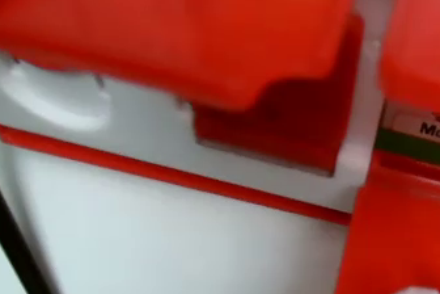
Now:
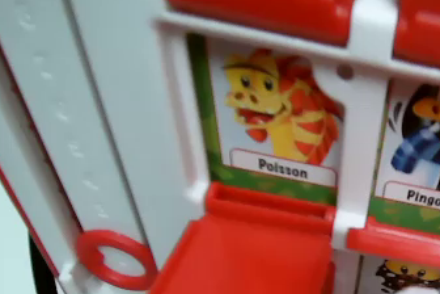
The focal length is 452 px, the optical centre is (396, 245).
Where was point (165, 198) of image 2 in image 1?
out of view
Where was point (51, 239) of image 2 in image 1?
out of view
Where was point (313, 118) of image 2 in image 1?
out of view
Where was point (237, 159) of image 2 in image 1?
out of view
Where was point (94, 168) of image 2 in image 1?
out of view
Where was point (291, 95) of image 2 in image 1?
out of view
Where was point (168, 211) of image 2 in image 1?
out of view
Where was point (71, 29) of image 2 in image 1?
out of view
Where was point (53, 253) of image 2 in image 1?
out of view
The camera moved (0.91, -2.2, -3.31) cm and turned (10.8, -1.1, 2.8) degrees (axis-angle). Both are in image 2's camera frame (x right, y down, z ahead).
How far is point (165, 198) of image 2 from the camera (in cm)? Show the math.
Same point in image 1: out of view, so can't triangulate
Depth by eye: about 8.7 cm
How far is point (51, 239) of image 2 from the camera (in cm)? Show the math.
Same point in image 1: out of view, so can't triangulate
Depth by eye: about 10.0 cm
